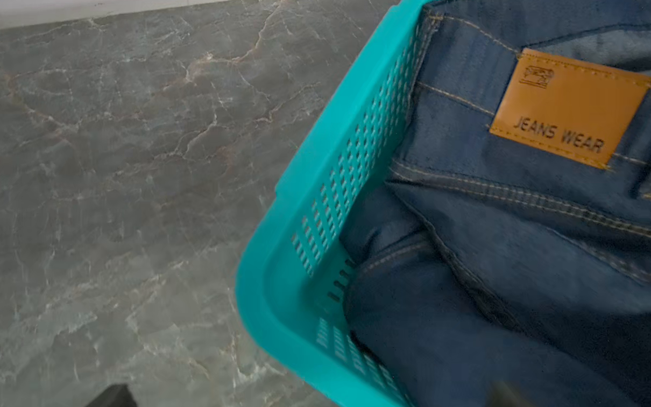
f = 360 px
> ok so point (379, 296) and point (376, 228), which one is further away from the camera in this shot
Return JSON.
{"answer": "point (376, 228)"}
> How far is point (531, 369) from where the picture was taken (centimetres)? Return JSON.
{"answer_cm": 17.1}
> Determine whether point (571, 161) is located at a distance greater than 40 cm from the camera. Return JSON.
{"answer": false}
